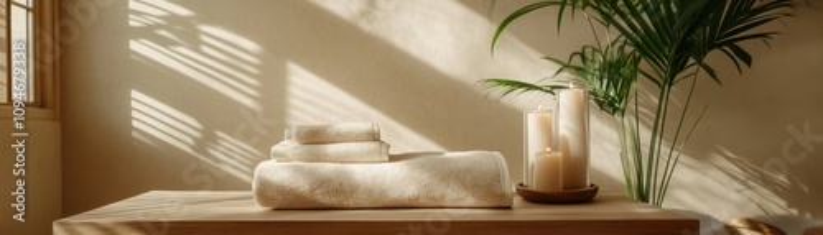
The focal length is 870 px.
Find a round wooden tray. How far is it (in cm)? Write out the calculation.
Location: (558, 196)
Edges: (517, 193), (596, 194)
Apparent size = sqrt((596 - 517)**2 + (194 - 193)**2) = 79 px
Real size ~ 15.0 cm
Distance = focal length * real size / apparent size = 870 * 15.0 / 79 = 165.2 cm
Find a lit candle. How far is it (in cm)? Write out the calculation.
Location: (573, 137)
Edges: (570, 87), (576, 188)
Apparent size = sqrt((576 - 570)**2 + (188 - 87)**2) = 101 px
Real size ~ 19.8 cm
Distance = focal length * real size / apparent size = 870 * 19.8 / 101 = 170.6 cm
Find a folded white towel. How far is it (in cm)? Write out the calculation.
Location: (387, 181)
Edges: (252, 188), (509, 181)
Apparent size = sqrt((509 - 252)**2 + (188 - 181)**2) = 257 px
Real size ~ 46.8 cm
Distance = focal length * real size / apparent size = 870 * 46.8 / 257 = 158.4 cm
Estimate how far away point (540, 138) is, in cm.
175.3
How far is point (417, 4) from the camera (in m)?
2.314
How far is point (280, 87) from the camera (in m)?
2.312
